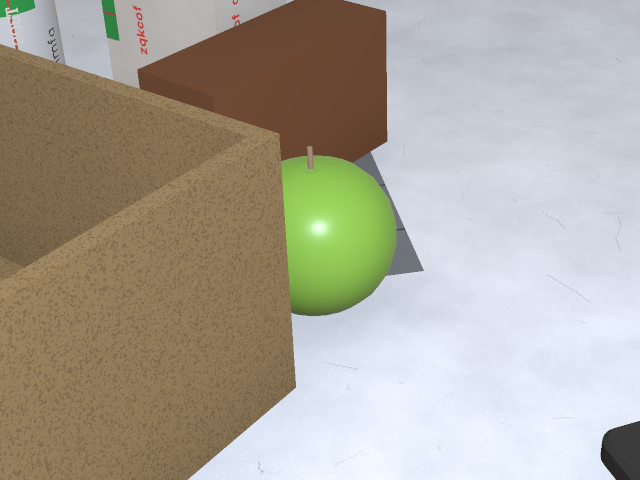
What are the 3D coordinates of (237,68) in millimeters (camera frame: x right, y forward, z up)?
(-41, 555, 86)

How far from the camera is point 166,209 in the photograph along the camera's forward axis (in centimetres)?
36.8

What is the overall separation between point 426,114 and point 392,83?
5.1cm

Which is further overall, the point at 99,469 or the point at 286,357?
the point at 286,357

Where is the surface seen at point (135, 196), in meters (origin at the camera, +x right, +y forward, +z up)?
(-0.077, 0.465, 0.018)

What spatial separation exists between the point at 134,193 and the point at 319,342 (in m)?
0.106

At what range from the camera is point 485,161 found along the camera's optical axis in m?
0.632

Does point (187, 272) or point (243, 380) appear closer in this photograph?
point (187, 272)

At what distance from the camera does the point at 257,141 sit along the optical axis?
1.315 feet

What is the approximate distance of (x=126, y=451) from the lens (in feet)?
1.280

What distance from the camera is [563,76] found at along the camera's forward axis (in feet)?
2.382

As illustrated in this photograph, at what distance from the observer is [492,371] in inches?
18.65

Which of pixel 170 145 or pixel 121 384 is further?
pixel 170 145

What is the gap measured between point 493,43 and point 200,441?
1.463 feet

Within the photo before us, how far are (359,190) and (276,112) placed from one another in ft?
0.346

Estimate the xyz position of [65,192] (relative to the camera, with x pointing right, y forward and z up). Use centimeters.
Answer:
(-11.4, 49.7, 2.1)

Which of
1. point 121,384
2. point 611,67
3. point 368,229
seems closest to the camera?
point 121,384

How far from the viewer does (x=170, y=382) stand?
39.8 centimetres

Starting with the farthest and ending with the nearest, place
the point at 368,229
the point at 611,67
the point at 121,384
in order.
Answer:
the point at 611,67, the point at 368,229, the point at 121,384

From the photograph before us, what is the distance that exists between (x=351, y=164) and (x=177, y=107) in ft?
0.333

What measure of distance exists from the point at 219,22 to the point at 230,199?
238mm

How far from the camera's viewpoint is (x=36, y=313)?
335 mm

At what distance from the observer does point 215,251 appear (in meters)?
0.396
